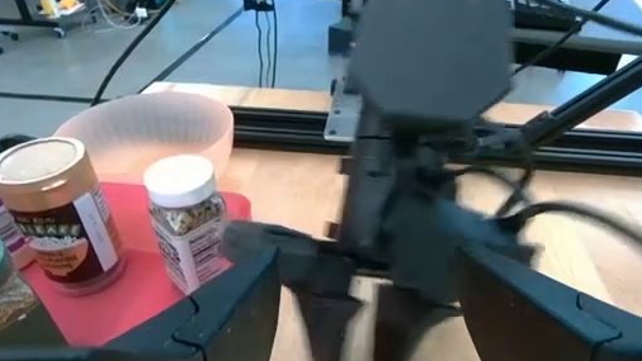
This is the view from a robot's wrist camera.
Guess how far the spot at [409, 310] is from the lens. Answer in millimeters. 245 millimeters
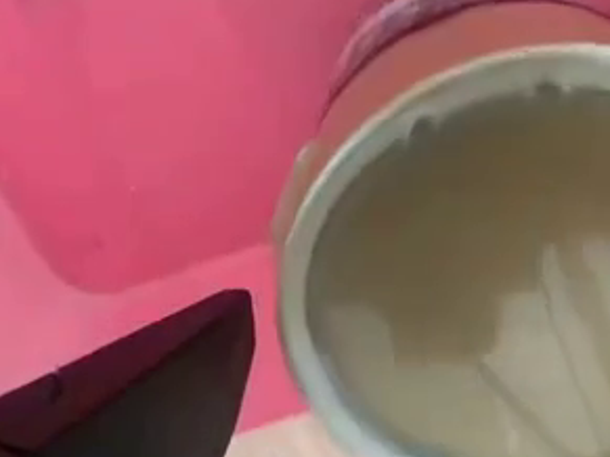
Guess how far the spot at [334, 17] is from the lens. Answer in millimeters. 168 millimeters
